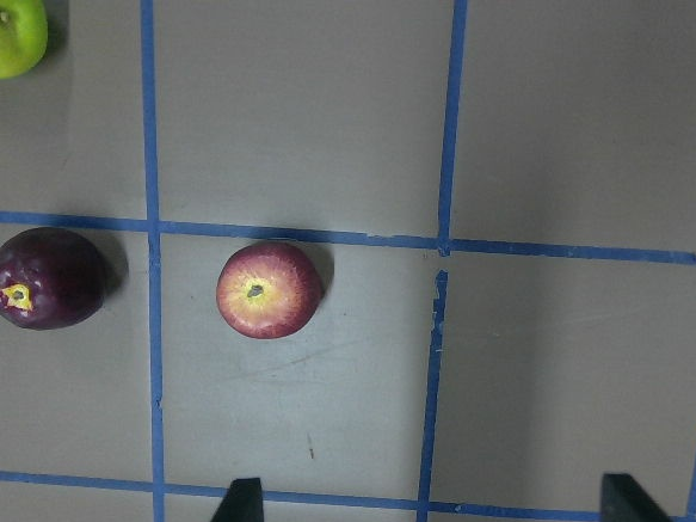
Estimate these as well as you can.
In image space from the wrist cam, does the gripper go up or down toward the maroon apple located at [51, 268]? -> up
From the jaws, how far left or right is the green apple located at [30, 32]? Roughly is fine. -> 27 cm to the left
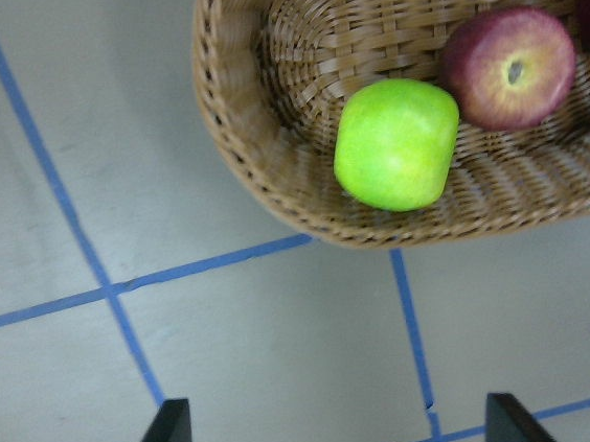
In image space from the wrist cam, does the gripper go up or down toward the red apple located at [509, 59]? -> up
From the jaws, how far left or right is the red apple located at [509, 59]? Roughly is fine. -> 11 cm to the right
